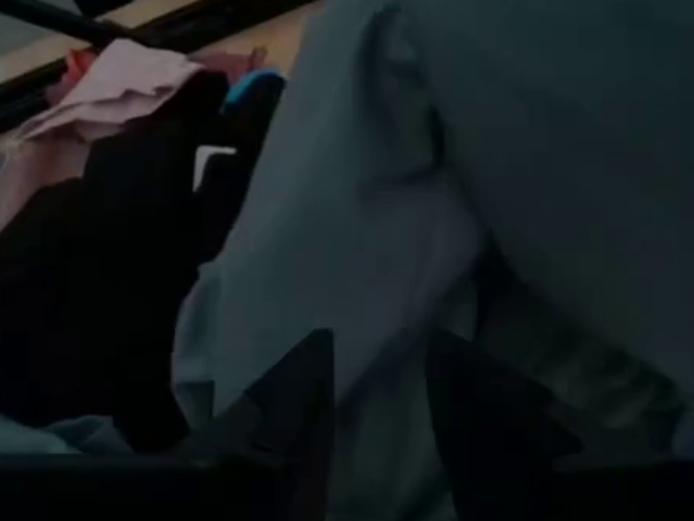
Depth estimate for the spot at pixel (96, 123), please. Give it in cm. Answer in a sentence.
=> The range from the camera to the spot at pixel (96, 123) is 38.7 centimeters.
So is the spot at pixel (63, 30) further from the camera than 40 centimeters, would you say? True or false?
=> True
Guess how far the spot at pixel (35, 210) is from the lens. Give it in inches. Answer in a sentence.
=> The spot at pixel (35, 210) lies at roughly 12.6 inches from the camera.
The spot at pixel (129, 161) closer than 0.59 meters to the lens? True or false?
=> True
